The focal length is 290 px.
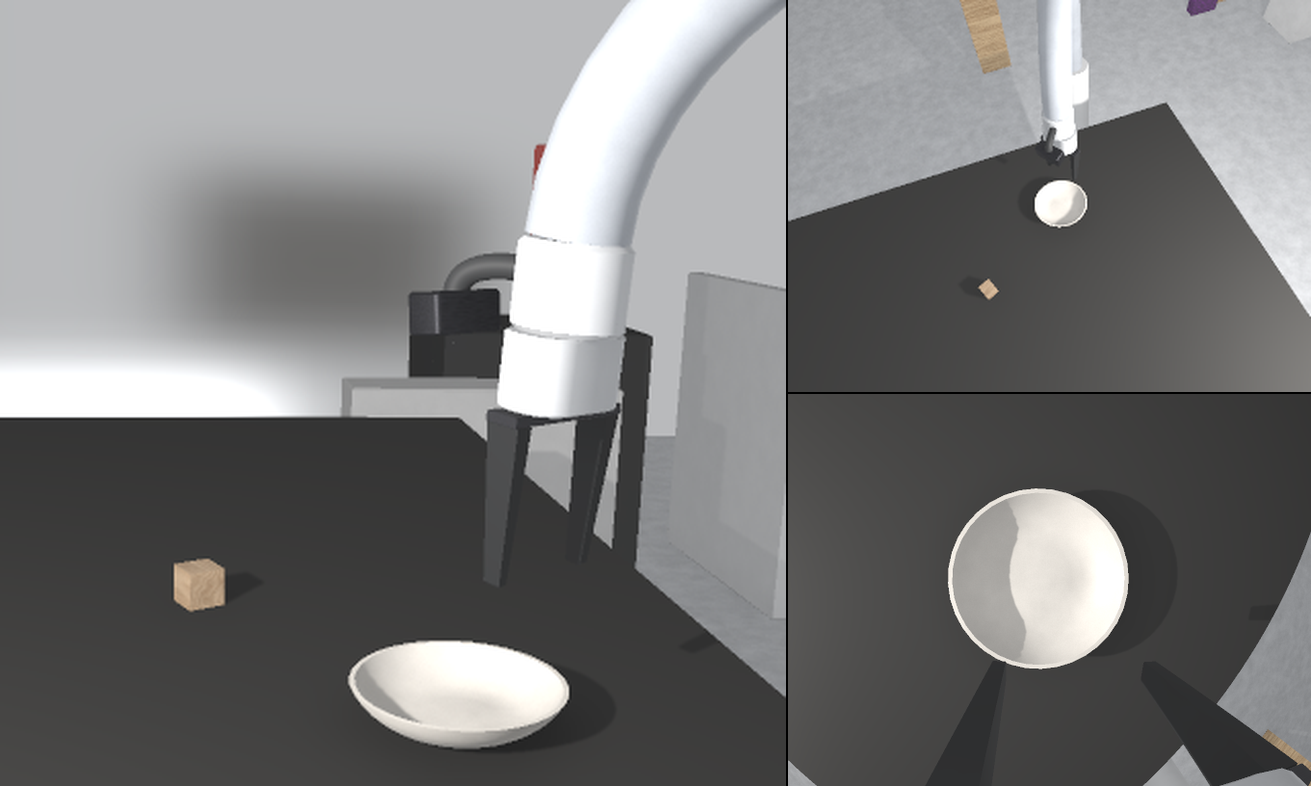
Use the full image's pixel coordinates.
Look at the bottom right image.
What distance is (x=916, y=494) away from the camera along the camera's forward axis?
20.6 cm

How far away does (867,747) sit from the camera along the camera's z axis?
223 mm

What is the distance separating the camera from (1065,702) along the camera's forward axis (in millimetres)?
228

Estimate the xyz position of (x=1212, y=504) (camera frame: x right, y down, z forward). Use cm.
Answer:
(14.1, -7.4, 22.0)

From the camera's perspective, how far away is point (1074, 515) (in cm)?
20.0

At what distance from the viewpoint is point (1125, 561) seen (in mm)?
195

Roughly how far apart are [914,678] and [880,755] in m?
0.106

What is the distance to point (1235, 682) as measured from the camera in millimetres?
1129

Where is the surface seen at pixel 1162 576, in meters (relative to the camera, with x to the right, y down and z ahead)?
(0.090, -0.011, 0.223)

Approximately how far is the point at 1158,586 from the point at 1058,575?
0.081 meters

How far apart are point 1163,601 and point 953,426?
0.220 metres

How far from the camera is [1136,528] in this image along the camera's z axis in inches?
8.59

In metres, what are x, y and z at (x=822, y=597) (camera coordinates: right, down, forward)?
(-0.203, 0.006, 0.208)

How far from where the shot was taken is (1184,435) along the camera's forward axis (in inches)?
8.40

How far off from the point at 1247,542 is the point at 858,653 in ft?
1.191

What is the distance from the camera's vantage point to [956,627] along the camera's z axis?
0.217m
